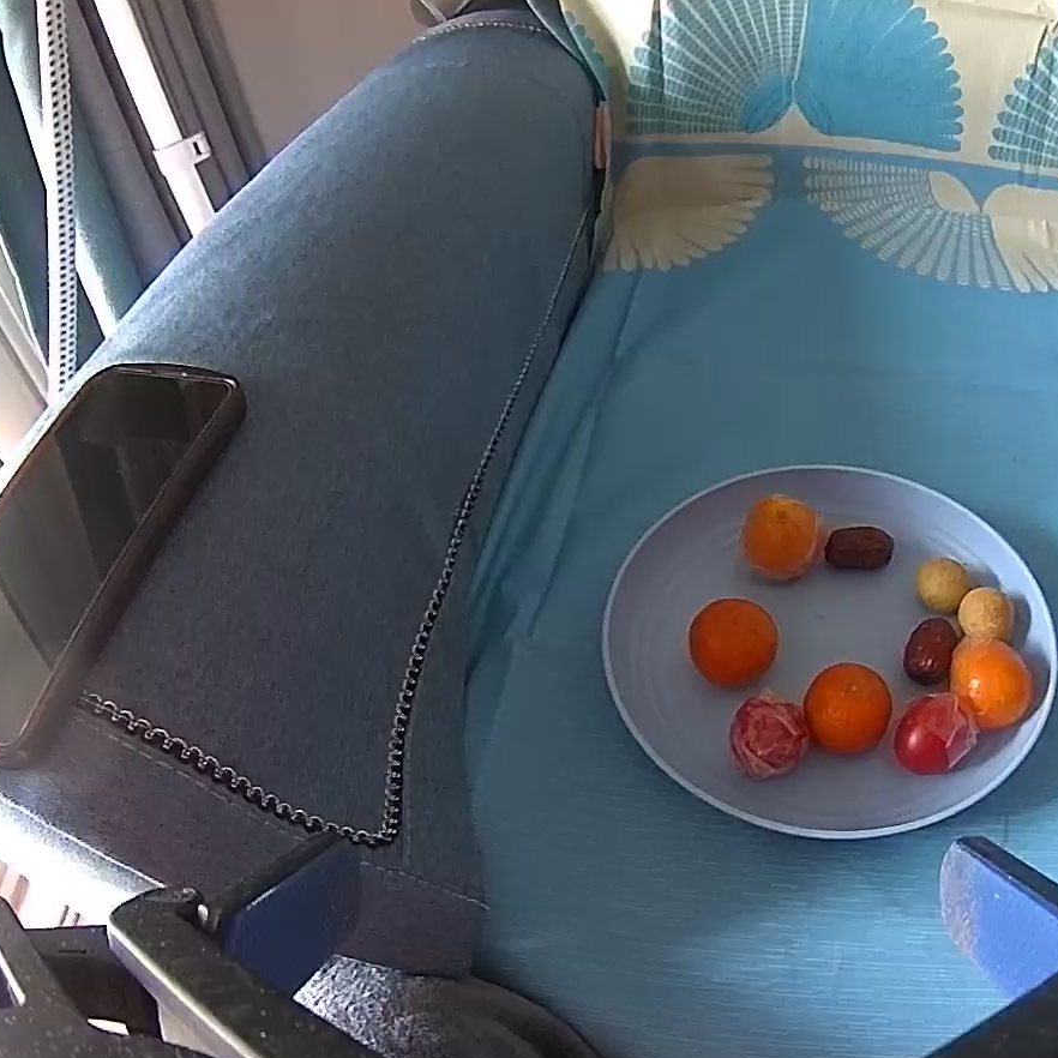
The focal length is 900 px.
Query: Panning a tight window horizontally from the red wrapped fruit at 768,735 toward the red tomato at 932,735: is that a pan to the right or left?
Result: right
Query: Suppose a drawer is sized exactly for the red tomato at 932,735. Could the pale blue plate at 660,667 go in it?
Result: no
Query: If one were laid flat on top of the other, which could end up completely hidden from above, the pale blue plate at 660,667 or the red tomato at 932,735?
Result: the red tomato
Query: If the black phone were knocked directly away from the red wrapped fruit at 768,735, would it slide toward the right or left edge of the picture?
Result: left
Query: To grab the black phone, should the gripper move toward the left or right side of the image?
Result: left
Query: To set a cup down as far from the red tomato at 932,735 as possible, which side of the image should it go on, left or right?
Result: left
